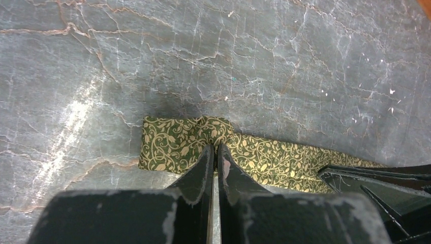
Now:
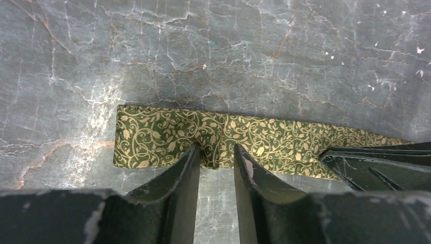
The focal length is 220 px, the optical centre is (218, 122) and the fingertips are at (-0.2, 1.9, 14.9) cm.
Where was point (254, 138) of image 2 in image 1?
[261, 156]
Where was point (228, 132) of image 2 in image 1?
[240, 150]
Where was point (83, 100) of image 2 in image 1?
[123, 123]
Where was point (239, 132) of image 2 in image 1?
[248, 150]
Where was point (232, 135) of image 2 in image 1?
[243, 153]
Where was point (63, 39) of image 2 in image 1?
[112, 70]
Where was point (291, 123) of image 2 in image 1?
[290, 145]
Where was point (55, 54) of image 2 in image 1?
[104, 82]
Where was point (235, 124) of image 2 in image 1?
[246, 143]
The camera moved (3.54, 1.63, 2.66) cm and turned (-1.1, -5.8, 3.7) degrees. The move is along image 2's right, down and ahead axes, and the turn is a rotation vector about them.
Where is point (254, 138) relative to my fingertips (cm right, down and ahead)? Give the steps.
Match in image 1: (261, 156)
Lens distortion: small
Without the rotation = (261, 156) rotated by (1.1, 5.8, -3.7) degrees = (287, 149)
Shift in x = 287 - 254 = 33 px
Pixels from centre = 287 - 218 = 69 px
Depth = (focal length * move right - pixels from centre * move ahead) / shift = (220 * 3.54 - 69 * 2.66) / 33 = (778.8 - 183.54) / 33 = 595.26 / 33 = 18.0 cm
Right of the camera = (x - centre x) * depth / focal length = (254 - 218) * 18.0 / 220 = 2.9 cm
Down from the camera = (y - centre y) * depth / focal length = (138 - 122) * 18.0 / 220 = 1.3 cm
Offset = (right, down, depth) - fingertips = (2.9, 1.3, 18.0) - (-0.2, 1.9, 14.9) = (3.1, -0.6, 3.1) cm
Between the fingers? no
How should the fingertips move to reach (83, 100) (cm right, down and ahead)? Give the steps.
Match in image 1: (123, 123)
Lens distortion: small
Without the rotation = (123, 123) rotated by (1.1, 5.8, -3.7) degrees = (149, 124)
Shift in x = 149 - 83 = 66 px
Pixels from centre = 149 - 218 = -69 px
Depth = (focal length * move right - pixels from centre * move ahead) / shift = (220 * 3.54 - (-69) * 2.66) / 66 = (778.8 - (-183.54)) / 66 = 962.34 / 66 = 14.6 cm
Right of the camera = (x - centre x) * depth / focal length = (83 - 218) * 14.6 / 220 = -9.0 cm
Down from the camera = (y - centre y) * depth / focal length = (100 - 122) * 14.6 / 220 = -1.5 cm
Offset = (right, down, depth) - fingertips = (-9.0, -1.5, 14.6) - (-0.2, 1.9, 14.9) = (-8.8, -3.4, -0.3) cm
Between the fingers? no
